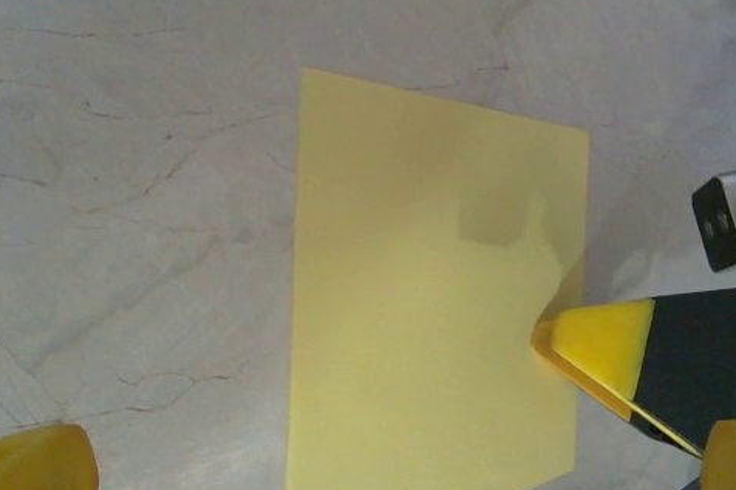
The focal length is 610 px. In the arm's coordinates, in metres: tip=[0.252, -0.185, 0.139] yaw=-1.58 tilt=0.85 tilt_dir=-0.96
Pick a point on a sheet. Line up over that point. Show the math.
Sheet: at (432, 316)
Where the gripper would land: (117, 345)
Error right in the image ≈ 0.134 m
Error up in the image ≈ -0.005 m (measured in the arm's xy plane; from this camera angle, the point appears above the landing spot)
Image right, in the arm's axes = (cos(yaw), sin(yaw)) = (cos(-1.58), sin(-1.58)) = (-0.009, -1.000)
Image up, in the arm's axes = (-sin(yaw), cos(yaw)) = (1.000, -0.009)
Move = error right * image right + error up * image up = 0.134 * (-0.009, -1.000) + (-0.005) * (1.000, -0.009) = (-0.006, -0.134) m
Goal = tip + move = (0.252, -0.185) + (-0.006, -0.134) = (0.246, -0.319) m
Length of the move = sqrt((-0.006)^2 + (-0.134)^2) = 0.134 m
Already lined up (within 0.02 m)? 0.134 >= 0.02, so no
